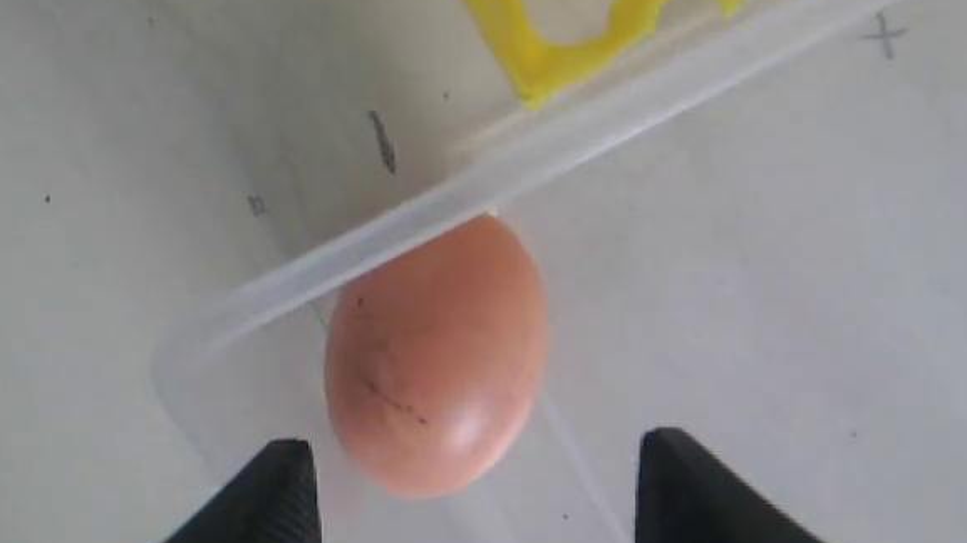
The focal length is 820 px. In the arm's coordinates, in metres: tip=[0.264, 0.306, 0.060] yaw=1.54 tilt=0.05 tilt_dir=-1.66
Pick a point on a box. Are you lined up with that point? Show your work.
Box: pixel (382, 240)
Where the gripper would land: (478, 412)
Offset right in the image ≈ -0.023 m
Offset up in the image ≈ 0.014 m
Image right, in the arm's axes = (cos(yaw), sin(yaw)) = (cos(1.54), sin(1.54)) = (0.031, 1.000)
Image up, in the arm's axes = (-sin(yaw), cos(yaw)) = (-1.000, 0.031)
Move = offset right · image right + offset up · image up = -0.023 · (0.031, 1.000) + 0.014 · (-1.000, 0.031) = (-0.015, -0.023) m
Target = tip + move = (0.264, 0.306) + (-0.015, -0.023) = (0.249, 0.283) m
Distance to move = √((-0.015)² + (-0.023)²) = 0.027 m
Lined up (within 0.02 m)? 0.027 ≥ 0.02, so no
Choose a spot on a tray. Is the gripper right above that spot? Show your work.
Tray: pixel (520, 47)
Where the gripper would land: (478, 412)
Offset right in the image ≈ 0.004 m
Offset up in the image ≈ 0.059 m
Image right, in the arm's axes = (cos(yaw), sin(yaw)) = (cos(1.54), sin(1.54)) = (0.031, 1.000)
Image up, in the arm's axes = (-sin(yaw), cos(yaw)) = (-1.000, 0.031)
Move = offset right · image right + offset up · image up = 0.004 · (0.031, 1.000) + 0.059 · (-1.000, 0.031) = (-0.059, 0.006) m
Target = tip + move = (0.264, 0.306) + (-0.059, 0.006) = (0.205, 0.312) m
Distance to move = √((-0.059)² + 0.006²) = 0.059 m
Lined up (within 0.02 m)? 0.059 ≥ 0.02, so no
